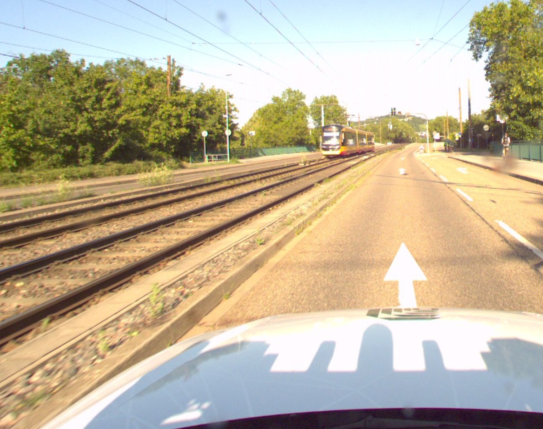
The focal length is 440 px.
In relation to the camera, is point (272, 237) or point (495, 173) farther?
point (495, 173)

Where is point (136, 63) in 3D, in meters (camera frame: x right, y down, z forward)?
(-18.33, -21.27, 67.65)

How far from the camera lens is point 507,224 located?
24.0ft

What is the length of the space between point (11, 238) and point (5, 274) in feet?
12.6

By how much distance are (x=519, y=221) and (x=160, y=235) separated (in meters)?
6.57

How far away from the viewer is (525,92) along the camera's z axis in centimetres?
2784

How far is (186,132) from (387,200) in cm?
3710

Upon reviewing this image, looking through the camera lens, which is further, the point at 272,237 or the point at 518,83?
the point at 518,83

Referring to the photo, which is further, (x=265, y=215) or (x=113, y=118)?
(x=113, y=118)

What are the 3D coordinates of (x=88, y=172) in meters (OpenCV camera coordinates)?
(-9.11, -2.37, 26.64)

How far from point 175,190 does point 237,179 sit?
580cm

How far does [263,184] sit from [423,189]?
7.24 m

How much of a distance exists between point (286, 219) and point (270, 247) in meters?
2.03

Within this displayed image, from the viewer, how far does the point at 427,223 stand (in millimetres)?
7948

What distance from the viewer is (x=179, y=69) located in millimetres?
49809

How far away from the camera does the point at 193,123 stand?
48518 millimetres

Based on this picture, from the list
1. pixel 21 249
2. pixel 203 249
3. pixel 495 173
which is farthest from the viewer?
pixel 495 173

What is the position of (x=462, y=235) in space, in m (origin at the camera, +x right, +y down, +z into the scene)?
(3.05, 0.40, 6.73)

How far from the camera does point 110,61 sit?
6849cm

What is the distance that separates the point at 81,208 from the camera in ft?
42.1

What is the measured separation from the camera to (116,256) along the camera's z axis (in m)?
7.53

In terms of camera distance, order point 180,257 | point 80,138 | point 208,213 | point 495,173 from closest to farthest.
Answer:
point 180,257, point 208,213, point 495,173, point 80,138

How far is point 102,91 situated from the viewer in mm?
27882
